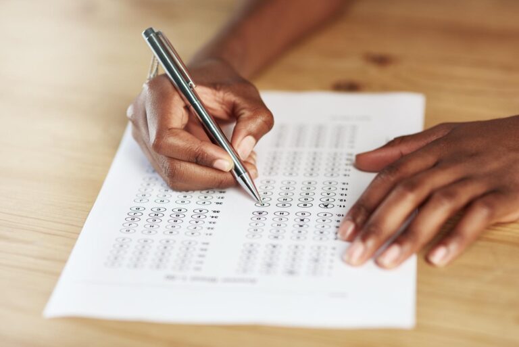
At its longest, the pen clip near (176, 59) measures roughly 4.2 cm.
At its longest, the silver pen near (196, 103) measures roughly 13.2 cm.
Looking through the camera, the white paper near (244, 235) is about 59.9 cm away.
